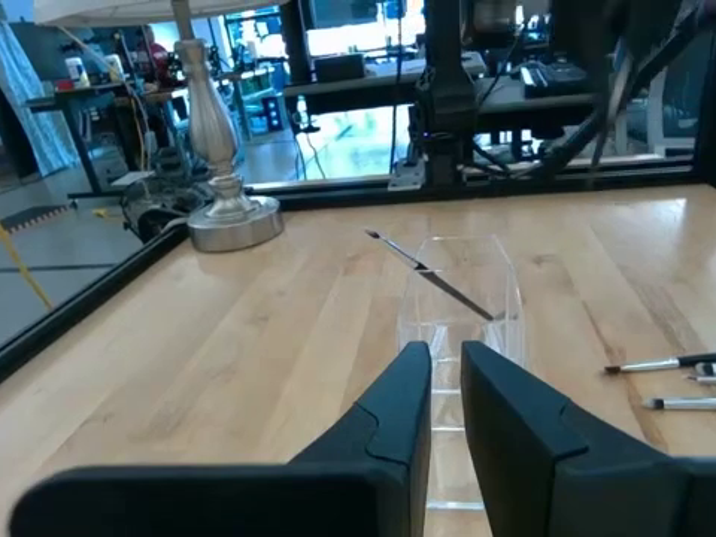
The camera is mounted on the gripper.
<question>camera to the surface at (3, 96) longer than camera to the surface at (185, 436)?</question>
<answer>yes</answer>
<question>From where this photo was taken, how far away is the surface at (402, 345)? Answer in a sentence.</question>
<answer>From the viewpoint of this photo, the surface at (402, 345) is 384 mm away.</answer>
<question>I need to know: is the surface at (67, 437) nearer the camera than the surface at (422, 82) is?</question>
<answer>yes</answer>
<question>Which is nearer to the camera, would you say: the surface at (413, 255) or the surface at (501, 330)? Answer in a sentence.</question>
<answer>The surface at (413, 255) and the surface at (501, 330) differ in depth, and the closer of them is the surface at (501, 330).</answer>
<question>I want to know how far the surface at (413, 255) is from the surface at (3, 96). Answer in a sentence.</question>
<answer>Measured in 3D, the distance from the surface at (413, 255) to the surface at (3, 96) is 5777 mm.</answer>
